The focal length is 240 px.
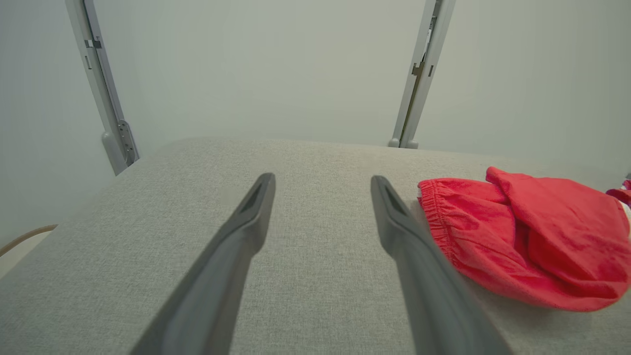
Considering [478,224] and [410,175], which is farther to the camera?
[410,175]

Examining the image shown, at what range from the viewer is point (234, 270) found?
2.72 inches

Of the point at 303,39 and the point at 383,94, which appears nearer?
the point at 303,39

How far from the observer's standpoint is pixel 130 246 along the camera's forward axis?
9.72 inches

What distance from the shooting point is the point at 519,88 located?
2.582 ft

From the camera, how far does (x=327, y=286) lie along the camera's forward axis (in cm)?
22.4

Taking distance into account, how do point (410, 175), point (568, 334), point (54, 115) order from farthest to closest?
1. point (54, 115)
2. point (410, 175)
3. point (568, 334)

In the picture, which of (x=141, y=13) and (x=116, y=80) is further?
(x=116, y=80)

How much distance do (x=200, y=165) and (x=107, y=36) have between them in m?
0.69

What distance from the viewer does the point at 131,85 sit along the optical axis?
78.6cm

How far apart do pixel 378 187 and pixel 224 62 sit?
80.9 cm

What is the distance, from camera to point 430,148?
905 mm

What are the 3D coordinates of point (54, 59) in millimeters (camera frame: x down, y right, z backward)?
(-264, -623, -537)

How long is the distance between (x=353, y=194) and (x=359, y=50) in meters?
0.58

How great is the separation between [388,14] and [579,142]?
0.90 m

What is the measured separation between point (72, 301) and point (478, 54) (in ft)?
3.37

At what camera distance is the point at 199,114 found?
842 mm

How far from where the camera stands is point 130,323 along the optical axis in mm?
188

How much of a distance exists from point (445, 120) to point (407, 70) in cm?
23.5

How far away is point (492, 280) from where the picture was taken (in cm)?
20.6

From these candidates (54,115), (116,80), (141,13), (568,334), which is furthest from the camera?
(116,80)

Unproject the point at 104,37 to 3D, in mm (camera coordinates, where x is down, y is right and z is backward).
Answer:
(-411, -650, -708)

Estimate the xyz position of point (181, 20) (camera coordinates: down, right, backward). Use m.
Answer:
(-0.444, -0.396, -0.695)
